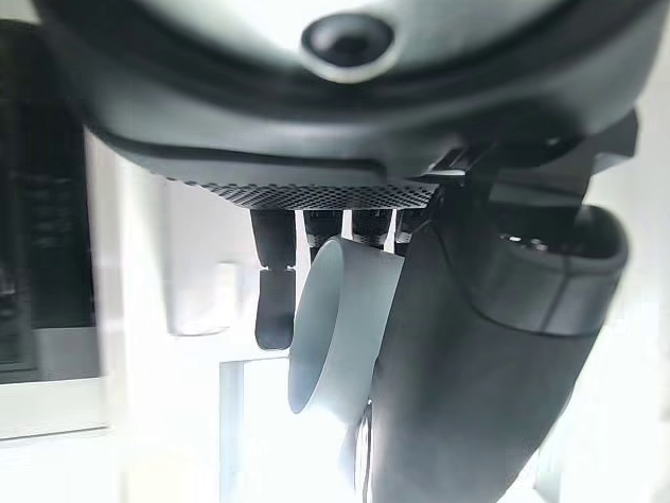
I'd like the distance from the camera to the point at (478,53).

4.3 cm

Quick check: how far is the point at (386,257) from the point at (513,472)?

7.8 cm

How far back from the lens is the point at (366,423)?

10.5 cm

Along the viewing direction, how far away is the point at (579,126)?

4.9 cm

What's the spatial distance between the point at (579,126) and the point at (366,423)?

9.9 cm

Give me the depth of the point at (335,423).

11.5 cm

